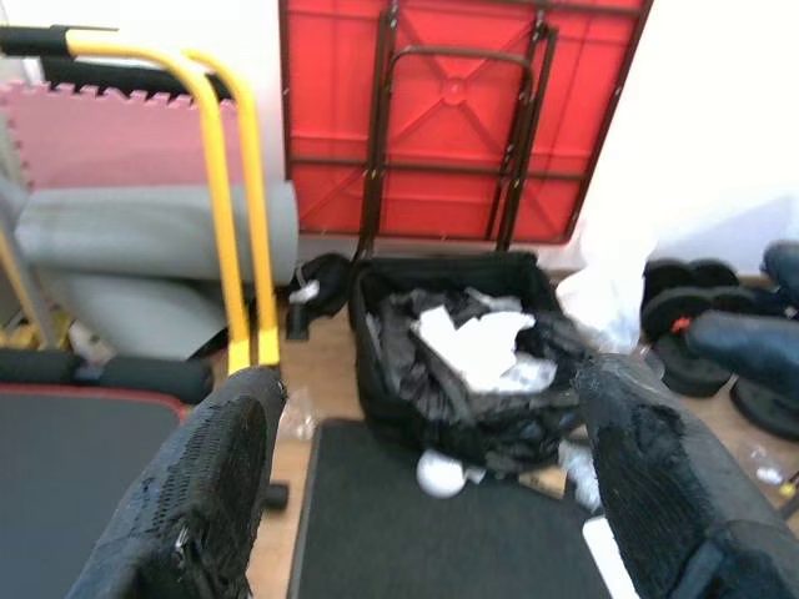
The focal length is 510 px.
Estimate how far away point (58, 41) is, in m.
0.84
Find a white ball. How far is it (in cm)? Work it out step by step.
Position in the image: (441, 471)
Edges: (417, 467), (463, 486)
Apparent size = √((463 - 417)² + (486 - 467)²) = 50 px
True size ≈ 10.2 cm
Distance from the camera = focal length × true size / apparent size = 510 × 10.2 / 50 = 104.0 cm
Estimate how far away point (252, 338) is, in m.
1.35
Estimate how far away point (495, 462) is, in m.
1.08
